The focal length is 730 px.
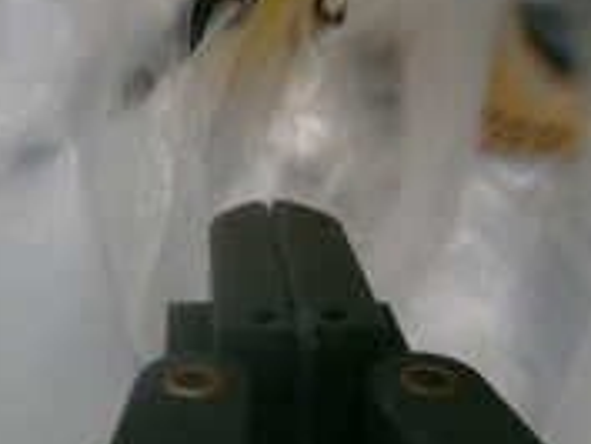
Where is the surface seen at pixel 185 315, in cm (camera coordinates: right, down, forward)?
(-1.4, 1.2, 8.9)

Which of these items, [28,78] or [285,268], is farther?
[28,78]

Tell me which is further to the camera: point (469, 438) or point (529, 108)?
point (529, 108)

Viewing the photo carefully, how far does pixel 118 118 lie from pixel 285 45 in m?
0.039

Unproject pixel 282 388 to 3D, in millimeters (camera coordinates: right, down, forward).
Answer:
(-2, 18, 80)

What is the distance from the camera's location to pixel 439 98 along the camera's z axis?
0.539ft

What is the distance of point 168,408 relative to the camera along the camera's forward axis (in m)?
0.067

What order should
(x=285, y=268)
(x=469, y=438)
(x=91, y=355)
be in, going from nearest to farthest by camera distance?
(x=469, y=438) < (x=285, y=268) < (x=91, y=355)

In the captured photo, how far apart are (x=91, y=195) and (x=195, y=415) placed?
0.089 m

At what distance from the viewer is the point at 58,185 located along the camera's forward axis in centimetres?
14.5

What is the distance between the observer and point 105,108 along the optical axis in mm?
150

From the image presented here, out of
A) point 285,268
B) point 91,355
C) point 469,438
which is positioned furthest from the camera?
point 91,355

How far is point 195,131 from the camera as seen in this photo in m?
0.150

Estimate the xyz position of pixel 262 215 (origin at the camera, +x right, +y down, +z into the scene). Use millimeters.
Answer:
(-5, -1, 112)

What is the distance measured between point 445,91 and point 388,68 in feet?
0.045

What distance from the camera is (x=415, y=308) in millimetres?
159

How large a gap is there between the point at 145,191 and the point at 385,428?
92 mm

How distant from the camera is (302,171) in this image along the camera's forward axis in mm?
153

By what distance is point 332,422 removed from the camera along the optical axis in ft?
0.263

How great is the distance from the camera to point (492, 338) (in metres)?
0.163

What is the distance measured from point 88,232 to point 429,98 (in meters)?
0.079
